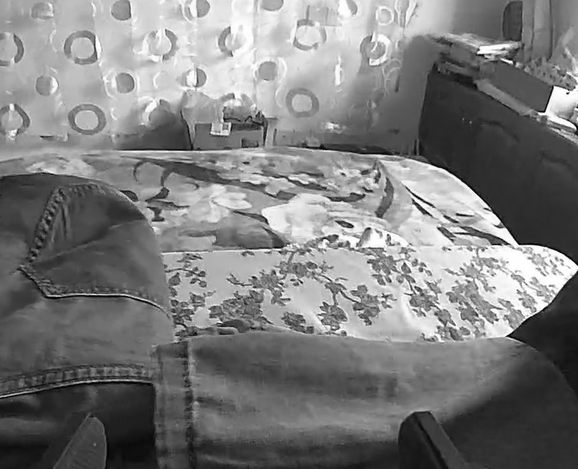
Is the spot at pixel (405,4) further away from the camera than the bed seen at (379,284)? yep
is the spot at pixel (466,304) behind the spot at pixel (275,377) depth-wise yep
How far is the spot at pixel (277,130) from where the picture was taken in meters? 2.045
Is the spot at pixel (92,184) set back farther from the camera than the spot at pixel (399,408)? yep
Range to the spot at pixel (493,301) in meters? 0.430
